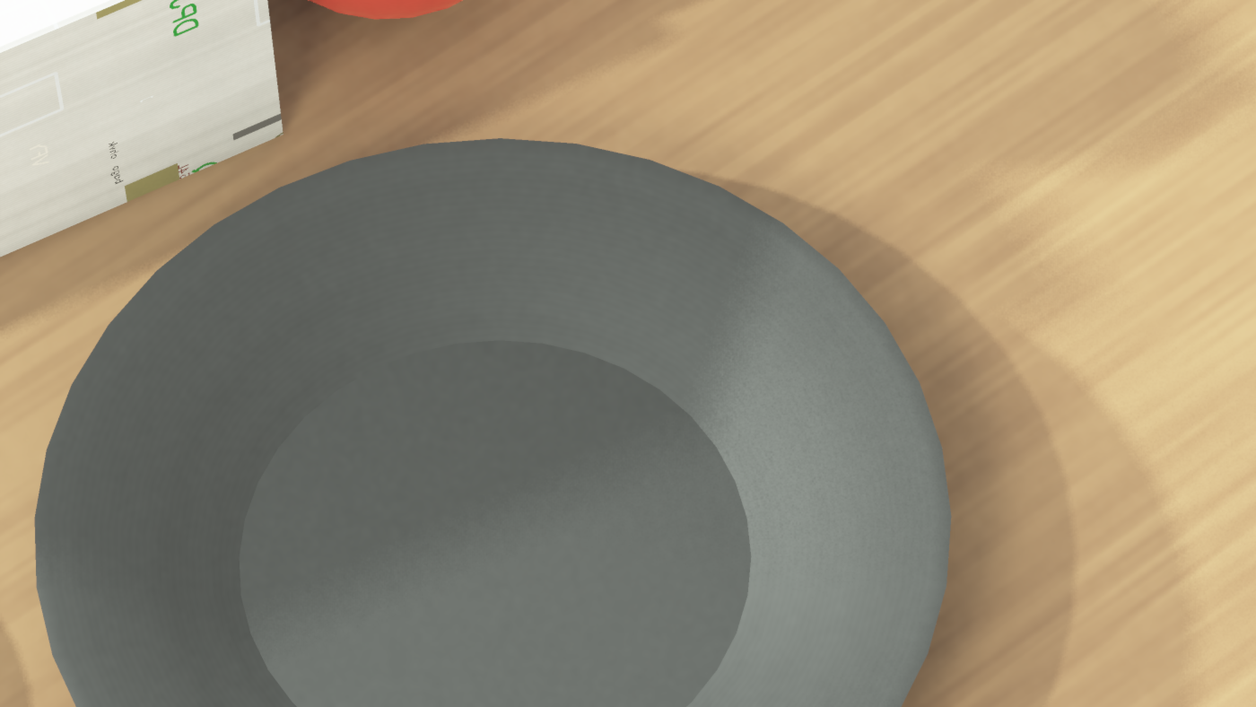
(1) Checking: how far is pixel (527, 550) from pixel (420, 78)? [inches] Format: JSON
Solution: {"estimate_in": 4.6}
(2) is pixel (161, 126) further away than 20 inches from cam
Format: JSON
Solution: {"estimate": true}
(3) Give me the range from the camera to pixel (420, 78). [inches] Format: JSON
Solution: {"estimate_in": 42.8}
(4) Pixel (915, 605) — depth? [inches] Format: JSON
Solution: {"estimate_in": 39.4}
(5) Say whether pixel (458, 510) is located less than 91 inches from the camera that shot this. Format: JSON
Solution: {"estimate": true}
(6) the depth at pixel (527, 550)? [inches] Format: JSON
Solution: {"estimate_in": 40.3}
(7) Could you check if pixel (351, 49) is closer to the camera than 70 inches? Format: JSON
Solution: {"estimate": true}
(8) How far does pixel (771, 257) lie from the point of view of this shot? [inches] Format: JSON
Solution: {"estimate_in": 41.1}
